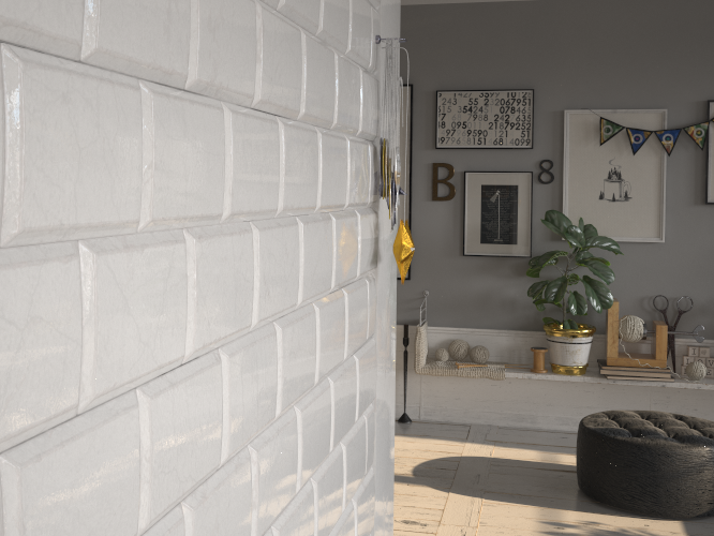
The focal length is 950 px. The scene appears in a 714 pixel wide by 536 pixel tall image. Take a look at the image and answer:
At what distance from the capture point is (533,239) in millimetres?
5903

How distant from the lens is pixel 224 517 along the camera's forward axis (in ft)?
3.06

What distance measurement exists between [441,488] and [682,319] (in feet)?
6.50

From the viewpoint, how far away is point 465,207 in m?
5.94

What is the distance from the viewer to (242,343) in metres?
0.99

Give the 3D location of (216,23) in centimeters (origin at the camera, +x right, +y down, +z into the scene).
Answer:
(-13, -23, 86)

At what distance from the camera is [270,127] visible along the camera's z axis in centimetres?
105

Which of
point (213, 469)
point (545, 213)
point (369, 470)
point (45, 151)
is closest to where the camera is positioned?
point (45, 151)

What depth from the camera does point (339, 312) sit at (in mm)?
1431

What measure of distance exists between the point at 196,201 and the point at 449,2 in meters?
5.34

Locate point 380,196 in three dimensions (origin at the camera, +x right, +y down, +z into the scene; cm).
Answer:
(4, -13, 170)

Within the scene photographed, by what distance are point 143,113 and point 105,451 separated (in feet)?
0.84

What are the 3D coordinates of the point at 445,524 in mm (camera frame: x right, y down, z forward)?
(382, 1116, 4249)

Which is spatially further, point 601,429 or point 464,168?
point 464,168

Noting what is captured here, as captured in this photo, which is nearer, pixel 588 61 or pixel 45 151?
pixel 45 151

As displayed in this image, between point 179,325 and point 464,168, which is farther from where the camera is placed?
point 464,168

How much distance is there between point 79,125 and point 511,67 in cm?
547

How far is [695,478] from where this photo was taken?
4.36 m

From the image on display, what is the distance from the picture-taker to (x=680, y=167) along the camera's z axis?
5704 millimetres

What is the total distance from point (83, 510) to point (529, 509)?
13.4 feet

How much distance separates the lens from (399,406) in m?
6.14

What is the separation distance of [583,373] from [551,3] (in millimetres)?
2224

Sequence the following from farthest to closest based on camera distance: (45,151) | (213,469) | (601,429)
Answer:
(601,429) → (213,469) → (45,151)
